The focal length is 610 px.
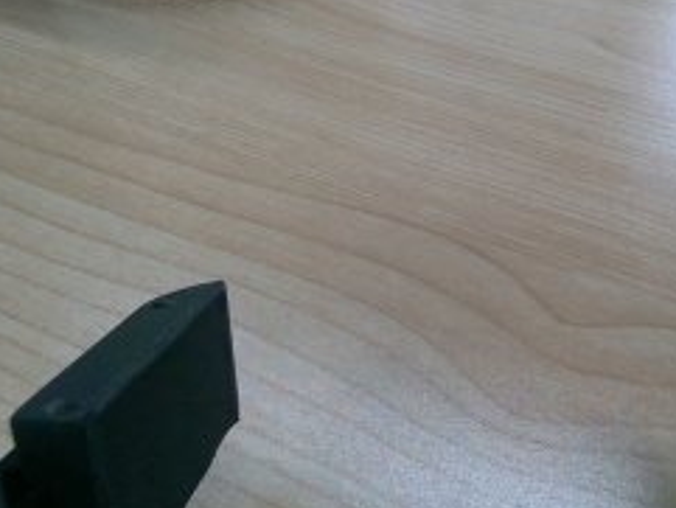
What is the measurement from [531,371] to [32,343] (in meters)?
0.109

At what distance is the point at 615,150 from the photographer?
0.161 m

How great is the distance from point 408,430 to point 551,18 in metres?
0.157

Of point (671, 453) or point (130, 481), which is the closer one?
point (130, 481)

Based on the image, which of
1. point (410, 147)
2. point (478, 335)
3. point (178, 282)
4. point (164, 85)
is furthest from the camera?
point (164, 85)

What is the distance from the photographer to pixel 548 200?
0.152m

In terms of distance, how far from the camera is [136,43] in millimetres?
219

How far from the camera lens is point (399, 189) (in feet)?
0.529

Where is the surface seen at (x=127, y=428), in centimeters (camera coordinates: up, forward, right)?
(-1.9, 6.9, -2.2)

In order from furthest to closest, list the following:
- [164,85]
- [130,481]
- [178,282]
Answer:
1. [164,85]
2. [178,282]
3. [130,481]

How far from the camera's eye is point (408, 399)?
0.405 ft

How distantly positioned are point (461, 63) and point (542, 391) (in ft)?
0.381

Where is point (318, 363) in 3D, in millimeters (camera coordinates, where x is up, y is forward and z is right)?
(-23, 132, -4)

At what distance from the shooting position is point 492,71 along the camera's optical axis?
190 mm

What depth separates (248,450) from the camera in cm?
12.2

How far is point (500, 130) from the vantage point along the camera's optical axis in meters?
0.171

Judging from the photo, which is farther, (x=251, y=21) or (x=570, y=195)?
(x=251, y=21)

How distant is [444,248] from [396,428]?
47 mm

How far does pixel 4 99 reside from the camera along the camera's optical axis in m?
0.205

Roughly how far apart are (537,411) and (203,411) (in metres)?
0.066

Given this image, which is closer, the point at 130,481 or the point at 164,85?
the point at 130,481

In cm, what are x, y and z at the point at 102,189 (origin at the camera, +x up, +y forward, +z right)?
(1.7, 17.5, -6.1)

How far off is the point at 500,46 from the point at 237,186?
99 millimetres
